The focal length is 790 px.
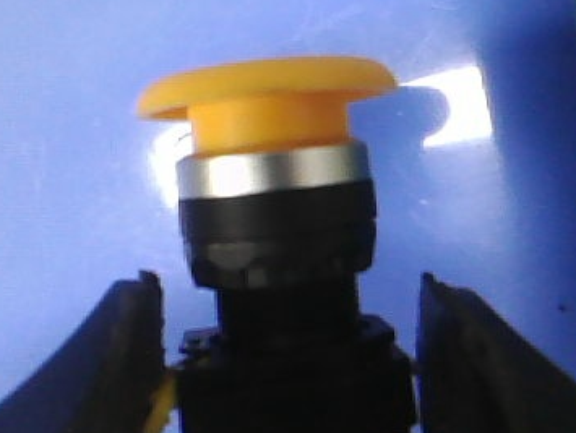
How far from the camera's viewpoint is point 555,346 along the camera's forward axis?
175 mm

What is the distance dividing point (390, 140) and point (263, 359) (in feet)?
0.258

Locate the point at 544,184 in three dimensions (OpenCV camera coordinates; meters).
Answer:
(0.055, -0.007, 0.172)

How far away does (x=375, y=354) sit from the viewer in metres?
0.116

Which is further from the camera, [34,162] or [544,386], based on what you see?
[34,162]

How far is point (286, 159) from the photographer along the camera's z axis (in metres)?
0.112

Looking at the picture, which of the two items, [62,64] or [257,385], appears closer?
[257,385]

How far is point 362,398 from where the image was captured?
113mm

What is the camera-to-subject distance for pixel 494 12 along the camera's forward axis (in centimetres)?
17.1

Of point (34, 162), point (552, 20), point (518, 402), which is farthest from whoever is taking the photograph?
point (34, 162)

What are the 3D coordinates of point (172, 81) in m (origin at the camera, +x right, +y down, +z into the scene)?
(-0.017, -0.020, 0.117)

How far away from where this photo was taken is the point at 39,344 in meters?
0.194

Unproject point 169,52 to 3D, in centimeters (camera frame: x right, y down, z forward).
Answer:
(-2.8, -3.9, 18.5)

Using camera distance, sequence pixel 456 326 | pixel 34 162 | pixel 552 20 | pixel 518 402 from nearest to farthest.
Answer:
pixel 518 402 < pixel 456 326 < pixel 552 20 < pixel 34 162

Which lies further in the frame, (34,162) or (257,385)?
(34,162)

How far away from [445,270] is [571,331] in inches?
1.16

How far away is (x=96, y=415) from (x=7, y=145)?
0.124 m

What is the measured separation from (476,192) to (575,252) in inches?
0.95

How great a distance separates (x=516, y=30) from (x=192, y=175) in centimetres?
9.0

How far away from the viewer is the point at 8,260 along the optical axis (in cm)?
19.4

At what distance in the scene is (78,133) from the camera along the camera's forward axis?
0.190 metres

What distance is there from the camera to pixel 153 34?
7.29 inches

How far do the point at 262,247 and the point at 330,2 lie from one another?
0.086 metres
